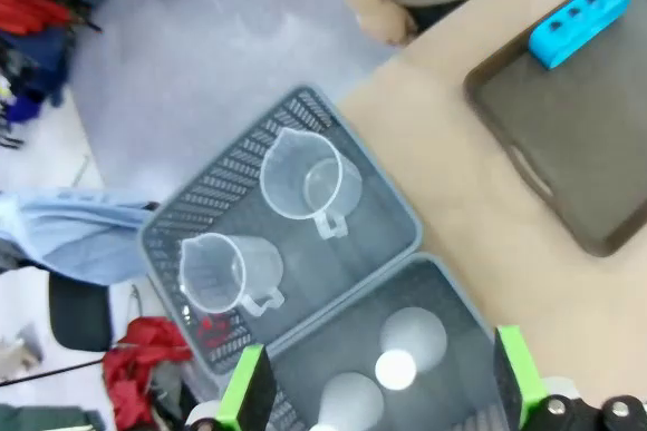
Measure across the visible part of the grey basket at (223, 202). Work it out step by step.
Physical size: about 32.5 cm
Opposite edges: (167, 308), (371, 157)
Size in the image = sqrt((371 - 167)^2 + (308 - 157)^2) = 254 px
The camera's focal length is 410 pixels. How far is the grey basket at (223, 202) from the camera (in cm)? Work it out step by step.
Distance from the camera = focal length * physical size / size in the image = 410 * 32.5 / 254 = 52.5 cm
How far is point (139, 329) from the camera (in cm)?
154.4
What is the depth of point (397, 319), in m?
0.497
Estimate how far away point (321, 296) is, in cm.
53.6
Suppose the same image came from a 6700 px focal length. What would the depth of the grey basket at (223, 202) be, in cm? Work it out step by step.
Distance from the camera = focal length * physical size / size in the image = 6700 * 32.5 / 254 = 857.3 cm
